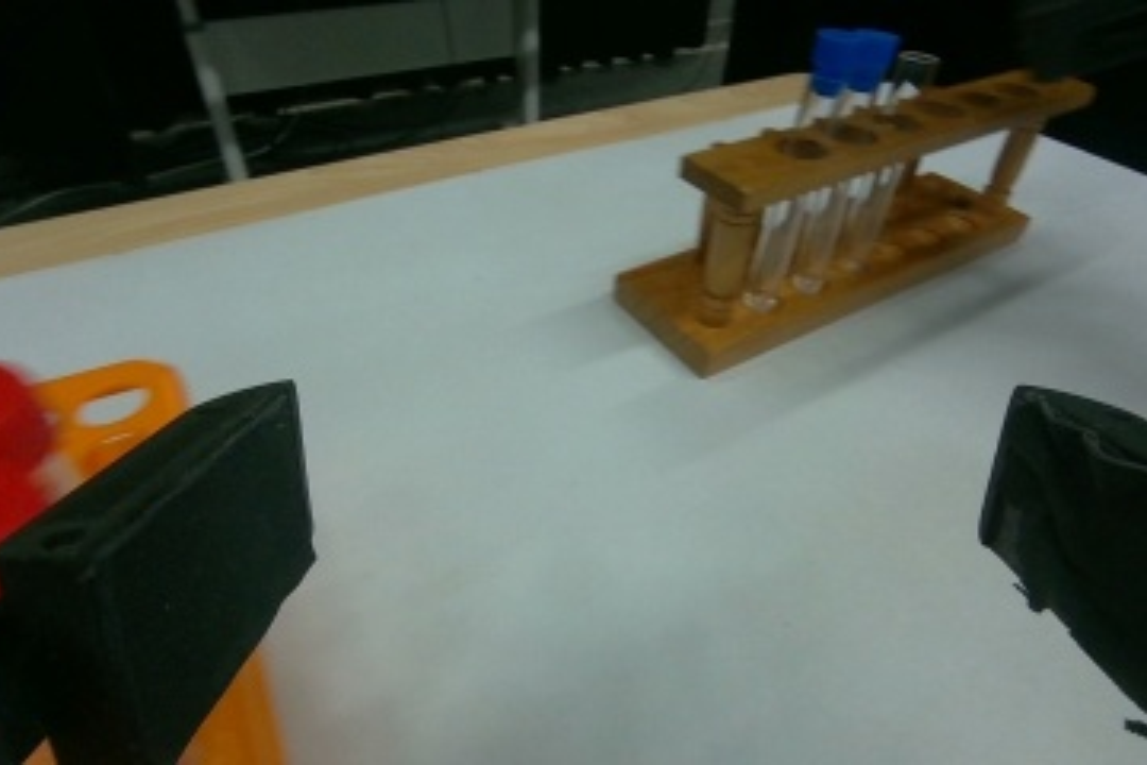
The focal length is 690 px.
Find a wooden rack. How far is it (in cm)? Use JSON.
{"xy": [954, 221], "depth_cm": 38.1}
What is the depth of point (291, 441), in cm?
8.2
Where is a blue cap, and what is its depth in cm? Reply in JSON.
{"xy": [836, 39], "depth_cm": 24.2}
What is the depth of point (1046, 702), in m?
0.20
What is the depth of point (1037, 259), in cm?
38.0
